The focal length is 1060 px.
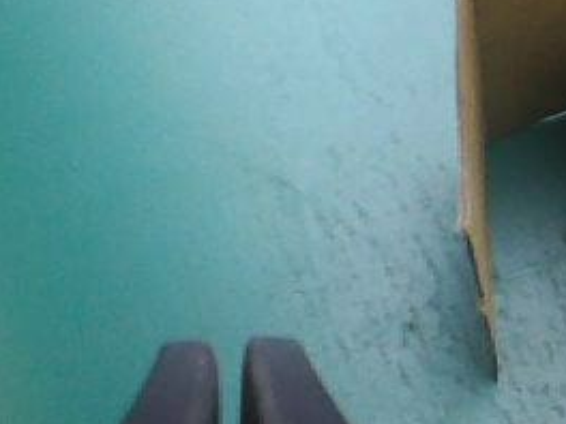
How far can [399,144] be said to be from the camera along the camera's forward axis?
460 mm

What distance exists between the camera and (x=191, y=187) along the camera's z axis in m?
0.47

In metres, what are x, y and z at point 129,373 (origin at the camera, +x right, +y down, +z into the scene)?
(-0.063, 0.066, 0.439)

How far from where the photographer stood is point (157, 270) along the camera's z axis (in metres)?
0.45

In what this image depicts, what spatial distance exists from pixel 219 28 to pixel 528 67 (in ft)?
0.52

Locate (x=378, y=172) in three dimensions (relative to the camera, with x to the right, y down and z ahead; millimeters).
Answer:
(41, -17, 456)

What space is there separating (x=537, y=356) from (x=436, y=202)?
0.07 m

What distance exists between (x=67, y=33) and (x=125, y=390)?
178mm

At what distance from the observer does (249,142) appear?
0.47 metres

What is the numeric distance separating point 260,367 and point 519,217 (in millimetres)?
347

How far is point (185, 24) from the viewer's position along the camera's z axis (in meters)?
0.50

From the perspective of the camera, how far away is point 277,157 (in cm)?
46.5

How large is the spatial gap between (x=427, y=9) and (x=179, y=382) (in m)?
0.40

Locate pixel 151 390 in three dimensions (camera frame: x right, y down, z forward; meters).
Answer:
(-0.013, 0.017, 0.103)

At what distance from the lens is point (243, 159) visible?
0.47m

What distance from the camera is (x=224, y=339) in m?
0.44

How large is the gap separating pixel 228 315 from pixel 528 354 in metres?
0.12

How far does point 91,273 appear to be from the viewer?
0.46 metres
